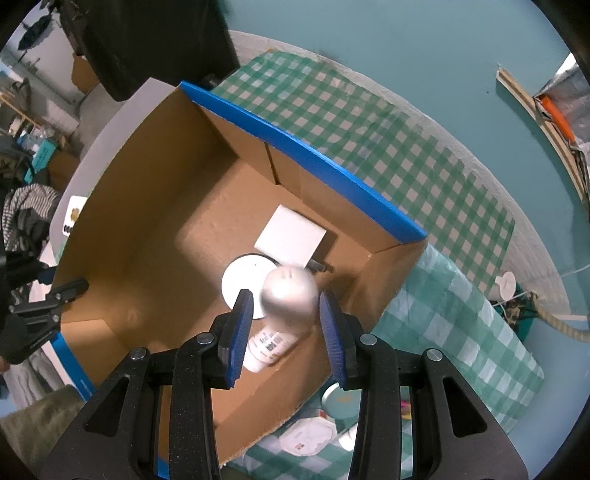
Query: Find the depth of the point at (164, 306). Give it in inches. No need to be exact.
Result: 9 inches
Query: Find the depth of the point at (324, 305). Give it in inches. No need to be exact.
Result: 4 inches
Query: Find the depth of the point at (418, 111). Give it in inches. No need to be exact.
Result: 21 inches
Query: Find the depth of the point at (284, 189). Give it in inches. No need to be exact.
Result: 9 inches
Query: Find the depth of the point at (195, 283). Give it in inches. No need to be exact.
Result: 9 inches
